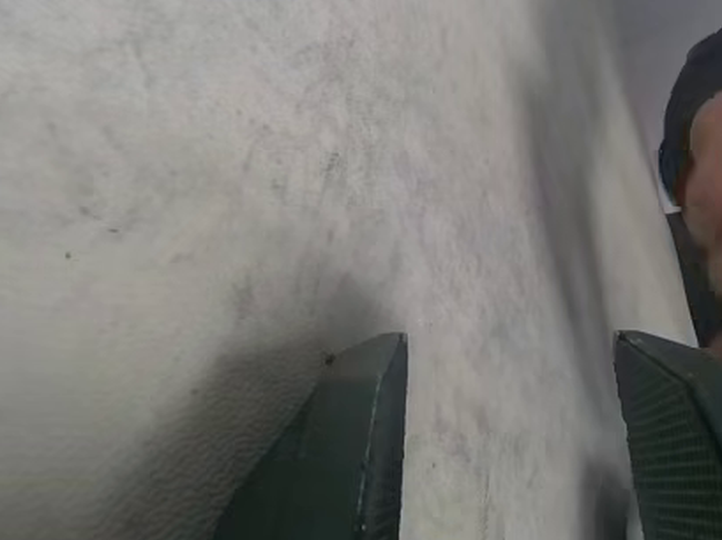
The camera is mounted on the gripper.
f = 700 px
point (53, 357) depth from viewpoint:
7 cm
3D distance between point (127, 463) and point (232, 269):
3 cm
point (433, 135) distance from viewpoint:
15 cm
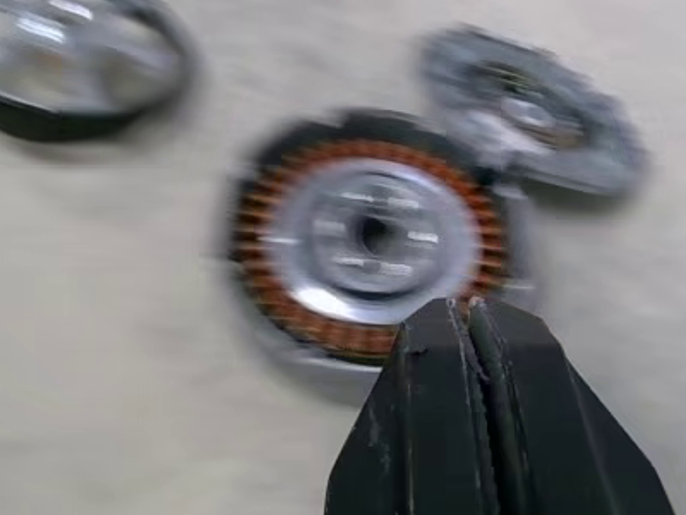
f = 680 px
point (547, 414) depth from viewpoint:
7 cm
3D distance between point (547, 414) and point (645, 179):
21 cm
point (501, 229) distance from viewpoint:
20 cm
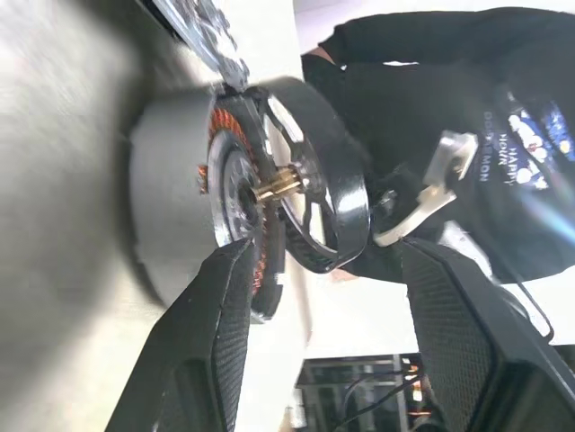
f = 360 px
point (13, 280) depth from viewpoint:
7 cm
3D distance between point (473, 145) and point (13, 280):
30 cm
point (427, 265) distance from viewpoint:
9 cm
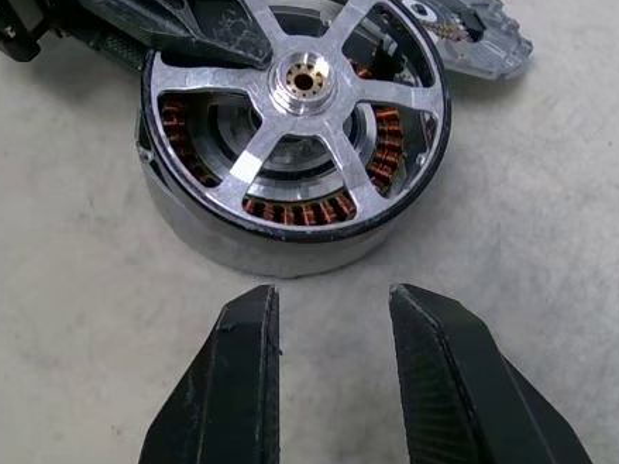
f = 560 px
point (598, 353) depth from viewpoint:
18 cm
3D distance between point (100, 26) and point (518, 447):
16 cm
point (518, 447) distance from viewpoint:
6 cm
